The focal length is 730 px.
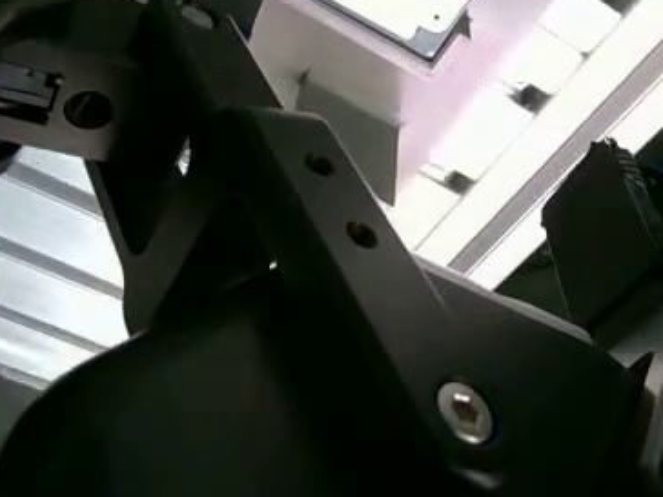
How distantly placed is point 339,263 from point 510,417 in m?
0.023

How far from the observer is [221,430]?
0.219ft

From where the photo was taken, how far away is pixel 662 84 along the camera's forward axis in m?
0.210

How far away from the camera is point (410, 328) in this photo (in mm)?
75

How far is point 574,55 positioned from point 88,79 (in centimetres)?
15.5

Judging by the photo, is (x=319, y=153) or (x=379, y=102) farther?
(x=379, y=102)

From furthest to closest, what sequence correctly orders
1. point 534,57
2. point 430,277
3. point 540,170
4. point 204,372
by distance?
1. point 540,170
2. point 534,57
3. point 430,277
4. point 204,372

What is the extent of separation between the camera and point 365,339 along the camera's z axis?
0.237 feet

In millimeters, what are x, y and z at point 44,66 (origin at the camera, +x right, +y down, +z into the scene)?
(-38, -24, 96)

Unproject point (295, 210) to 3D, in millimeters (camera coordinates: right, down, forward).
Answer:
(-4, -4, 83)

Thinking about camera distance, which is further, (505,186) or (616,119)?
(505,186)

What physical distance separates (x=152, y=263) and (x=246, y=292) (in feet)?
0.097

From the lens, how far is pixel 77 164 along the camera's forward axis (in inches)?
10.02

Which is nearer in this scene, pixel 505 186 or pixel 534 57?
pixel 534 57

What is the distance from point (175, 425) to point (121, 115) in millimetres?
56

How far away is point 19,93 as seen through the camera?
0.315 ft

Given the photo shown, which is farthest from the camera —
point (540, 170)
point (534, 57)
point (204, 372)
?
point (540, 170)

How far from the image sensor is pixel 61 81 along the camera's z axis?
9.8cm

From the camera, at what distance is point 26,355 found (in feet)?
1.090

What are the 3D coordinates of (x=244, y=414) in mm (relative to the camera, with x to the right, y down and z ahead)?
(-8, 15, 69)

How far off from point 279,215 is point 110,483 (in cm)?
3.5

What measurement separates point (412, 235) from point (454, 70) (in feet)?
0.240

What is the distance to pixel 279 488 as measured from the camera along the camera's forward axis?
6.5 centimetres
